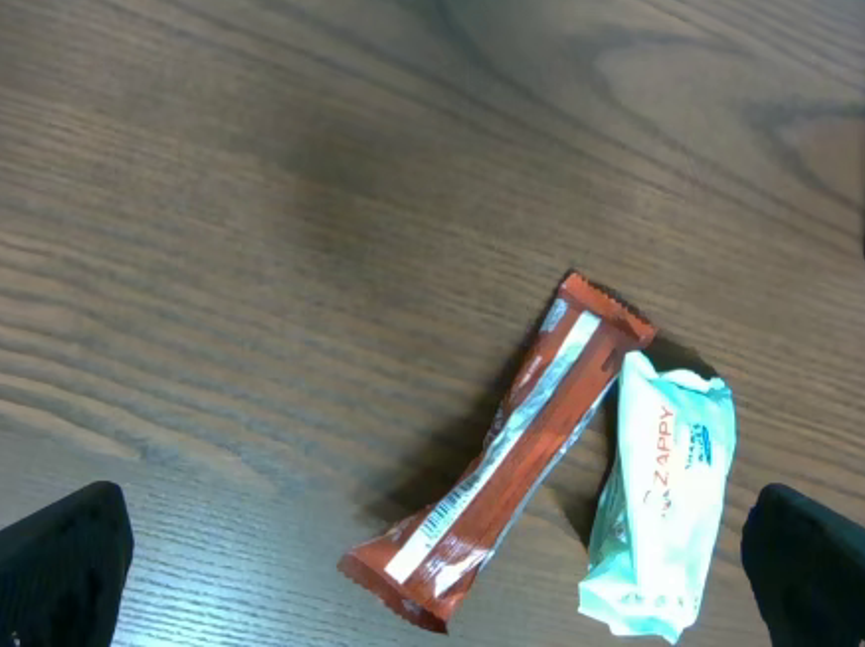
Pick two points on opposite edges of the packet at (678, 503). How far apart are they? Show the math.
Real size ≈ 5.0 cm
Opposite edges: (605, 489), (721, 511)
Size in the image = √((721 - 605)² + (511 - 489)²) = 118 px
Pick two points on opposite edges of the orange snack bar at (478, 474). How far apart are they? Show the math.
Real size ≈ 17.2 cm
Opposite edges: (387, 603), (606, 293)
Size in the image = √((606 - 387)² + (603 - 293)²) = 380 px
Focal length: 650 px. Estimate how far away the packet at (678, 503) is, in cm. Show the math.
Distance = focal length · real size / size in the image = 650 · 5.0 / 118 = 27.5 cm
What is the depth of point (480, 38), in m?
0.331
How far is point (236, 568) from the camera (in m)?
0.276
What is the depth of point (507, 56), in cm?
33.2
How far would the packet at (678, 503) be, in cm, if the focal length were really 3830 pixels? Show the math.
Distance = focal length · real size / size in the image = 3830 · 5.0 / 118 = 162.3 cm
